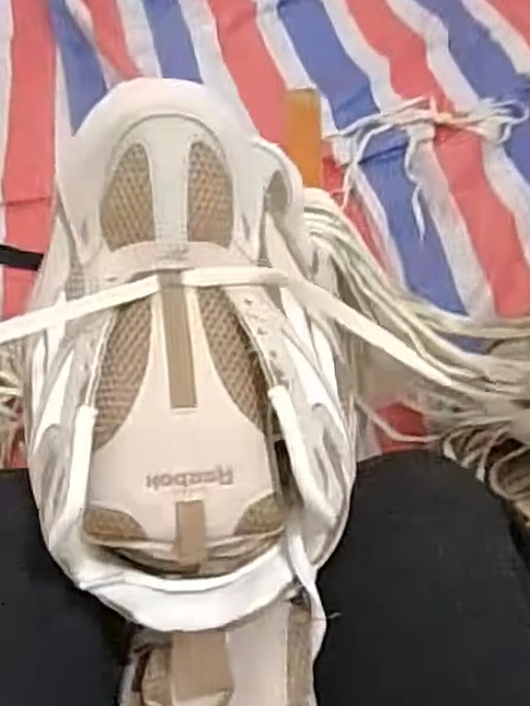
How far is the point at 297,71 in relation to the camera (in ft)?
4.031

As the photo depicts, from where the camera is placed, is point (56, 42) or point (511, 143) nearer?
point (511, 143)

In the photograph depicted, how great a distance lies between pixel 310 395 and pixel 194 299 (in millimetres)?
64

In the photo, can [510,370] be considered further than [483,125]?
No

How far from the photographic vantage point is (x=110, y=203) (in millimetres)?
333

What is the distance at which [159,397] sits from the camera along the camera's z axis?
0.310m

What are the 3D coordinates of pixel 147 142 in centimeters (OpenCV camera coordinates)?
(-5.0, -8.9, 32.4)

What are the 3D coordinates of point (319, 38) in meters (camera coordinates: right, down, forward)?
(0.086, -0.510, 1.279)

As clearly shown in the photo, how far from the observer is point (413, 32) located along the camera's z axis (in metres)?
1.268

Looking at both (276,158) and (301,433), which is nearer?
(301,433)

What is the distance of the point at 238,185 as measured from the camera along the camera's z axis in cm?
34.7

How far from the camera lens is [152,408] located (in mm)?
309

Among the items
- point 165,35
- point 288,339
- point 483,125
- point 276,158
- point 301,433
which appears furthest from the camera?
point 165,35

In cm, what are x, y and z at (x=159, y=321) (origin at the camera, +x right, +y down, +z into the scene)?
(-4.5, -1.3, 32.2)

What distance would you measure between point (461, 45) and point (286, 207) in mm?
945

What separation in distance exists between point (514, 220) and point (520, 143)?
130mm

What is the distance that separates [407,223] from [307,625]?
0.823 meters

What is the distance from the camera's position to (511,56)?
1.223 m

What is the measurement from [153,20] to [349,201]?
507mm

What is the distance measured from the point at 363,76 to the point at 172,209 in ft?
3.179

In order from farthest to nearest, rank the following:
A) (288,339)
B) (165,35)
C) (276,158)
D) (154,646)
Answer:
(165,35)
(276,158)
(154,646)
(288,339)

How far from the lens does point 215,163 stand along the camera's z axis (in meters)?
0.337

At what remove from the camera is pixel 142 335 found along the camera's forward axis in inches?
12.53
